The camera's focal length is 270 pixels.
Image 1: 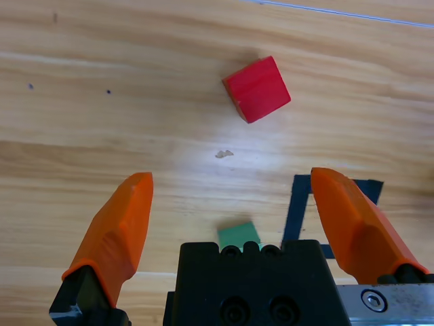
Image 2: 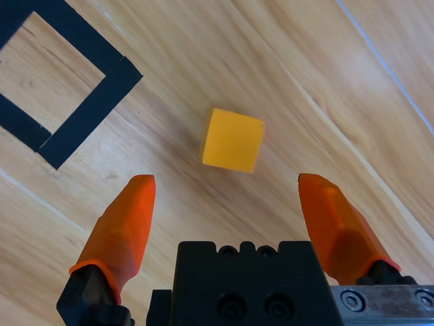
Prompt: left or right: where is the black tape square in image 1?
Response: right

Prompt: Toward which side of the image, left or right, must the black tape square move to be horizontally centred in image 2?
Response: right

